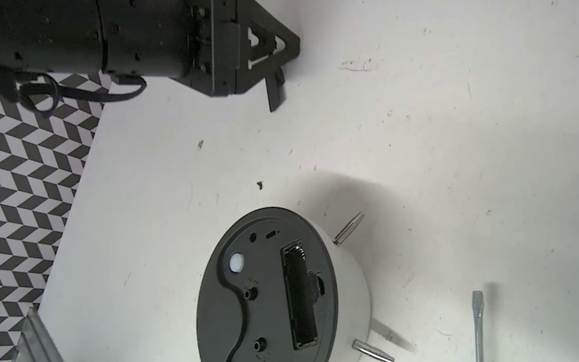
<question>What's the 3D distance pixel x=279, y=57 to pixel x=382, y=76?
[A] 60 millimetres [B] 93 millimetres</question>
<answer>B</answer>
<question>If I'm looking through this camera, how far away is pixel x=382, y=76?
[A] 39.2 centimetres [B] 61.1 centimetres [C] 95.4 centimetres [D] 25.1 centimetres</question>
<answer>D</answer>
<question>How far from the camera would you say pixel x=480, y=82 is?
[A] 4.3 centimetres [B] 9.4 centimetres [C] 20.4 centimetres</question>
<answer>C</answer>
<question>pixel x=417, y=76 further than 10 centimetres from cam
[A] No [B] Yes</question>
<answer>B</answer>
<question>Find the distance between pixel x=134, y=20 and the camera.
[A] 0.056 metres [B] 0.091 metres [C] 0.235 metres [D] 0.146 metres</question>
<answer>C</answer>
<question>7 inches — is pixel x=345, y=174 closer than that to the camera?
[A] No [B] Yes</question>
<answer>A</answer>
